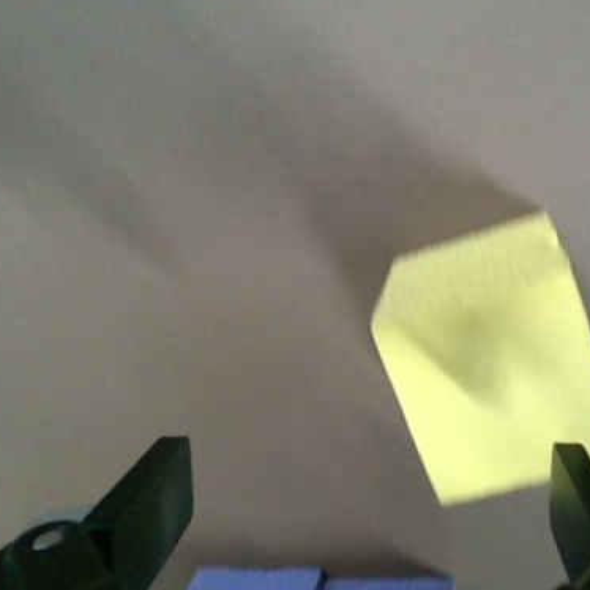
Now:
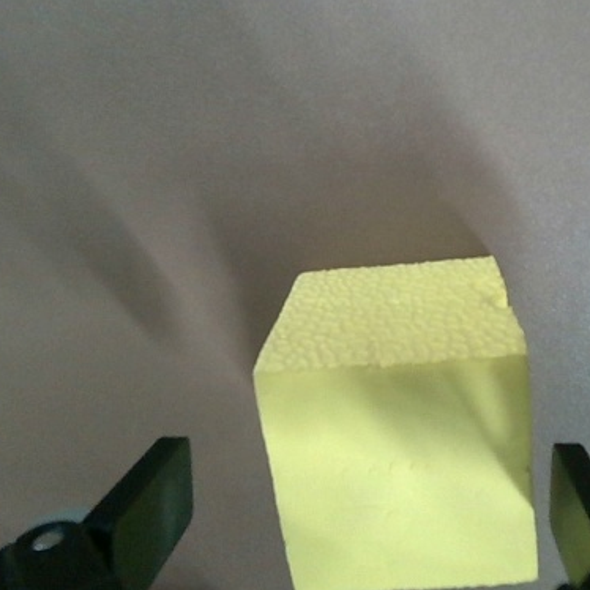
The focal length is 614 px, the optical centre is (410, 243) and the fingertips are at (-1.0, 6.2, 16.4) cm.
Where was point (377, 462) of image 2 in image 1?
[477, 380]
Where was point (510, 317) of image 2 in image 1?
[559, 255]
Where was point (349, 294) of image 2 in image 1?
[434, 267]
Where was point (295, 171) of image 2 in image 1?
[374, 179]
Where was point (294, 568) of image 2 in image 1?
[434, 478]
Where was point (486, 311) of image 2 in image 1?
[540, 255]
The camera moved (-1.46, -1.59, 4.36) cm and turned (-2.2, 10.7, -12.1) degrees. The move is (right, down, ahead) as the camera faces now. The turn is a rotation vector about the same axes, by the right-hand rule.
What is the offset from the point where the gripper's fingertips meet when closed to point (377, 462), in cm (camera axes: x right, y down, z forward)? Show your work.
In image 1: (477, 380)
Lens distortion: small
Without the rotation = (477, 380) rotated by (2.2, -10.7, 12.1) degrees = (335, 355)
Parallax in y = 355 - 462 = -107 px
Pixels from centre = 355 - 243 = 112 px
Depth = (focal length * move down - pixels from centre * move ahead) / parallax = (614 * (-1.59) - 112 * 4.36) / (-107) = (-976.26 - 488.32) / (-107) = -1464.58 / (-107) = 13.7 cm
Right of the camera = (x - centre x) * depth / focal length = (377 - 410) * 13.7 / 614 = -0.7 cm
Down from the camera = (y - centre y) * depth / focal length = (462 - 243) * 13.7 / 614 = 4.9 cm
Offset = (right, down, depth) - fingertips = (-0.7, 4.9, 13.7) - (-1.0, 6.2, 16.4) = (0.3, -1.3, -2.7) cm
Would the fingertips close on that exact spot? maybe
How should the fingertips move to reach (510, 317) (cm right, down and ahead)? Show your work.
In image 1: (559, 255)
Lens distortion: small
Without the rotation = (559, 255) rotated by (2.2, -10.7, 12.1) degrees = (439, 250)
Parallax in x = 439 - 510 = -71 px
Pixels from centre = 439 - 410 = 29 px
Depth = (focal length * move right - pixels from centre * move ahead) / parallax = (614 * (-1.46) - 29 * 4.36) / (-71) = (-896.44 - 126.44) / (-71) = -1022.88 / (-71) = 14.4 cm
Right of the camera = (x - centre x) * depth / focal length = (510 - 410) * 14.4 / 614 = 2.3 cm
Down from the camera = (y - centre y) * depth / focal length = (317 - 243) * 14.4 / 614 = 1.7 cm
Offset = (right, down, depth) - fingertips = (2.3, 1.7, 14.4) - (-1.0, 6.2, 16.4) = (3.3, -4.5, -2.0) cm
Would the fingertips close on that exact spot? no
